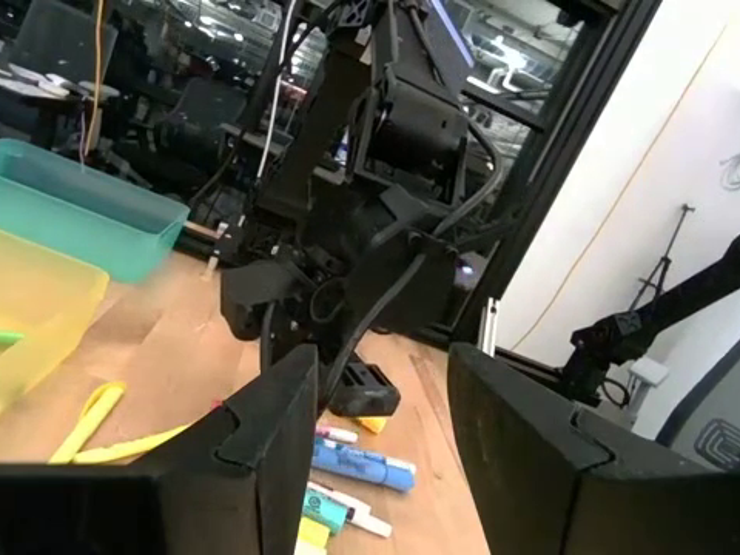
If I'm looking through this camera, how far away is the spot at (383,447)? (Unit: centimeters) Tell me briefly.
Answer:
In camera coordinates, the spot at (383,447) has a depth of 46.6 centimeters.
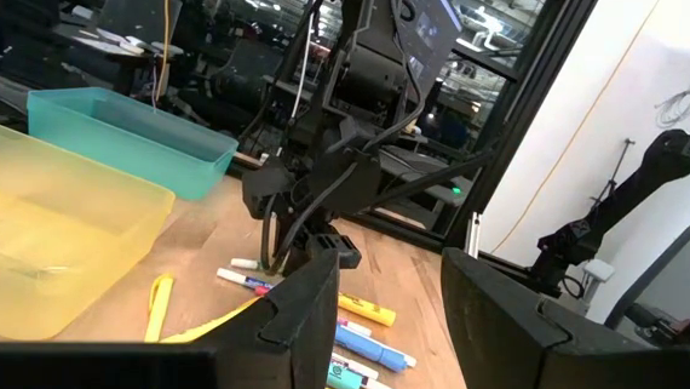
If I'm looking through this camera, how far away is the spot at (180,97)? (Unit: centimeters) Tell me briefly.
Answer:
In camera coordinates, the spot at (180,97) has a depth of 282.3 centimeters.
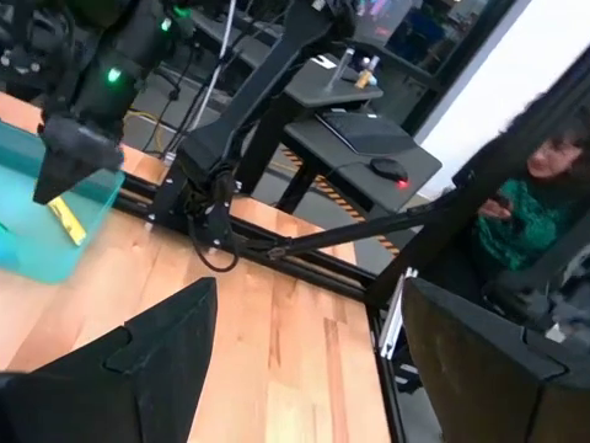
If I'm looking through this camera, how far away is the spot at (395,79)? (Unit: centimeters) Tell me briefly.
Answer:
In camera coordinates, the spot at (395,79) has a depth of 331.4 centimeters.
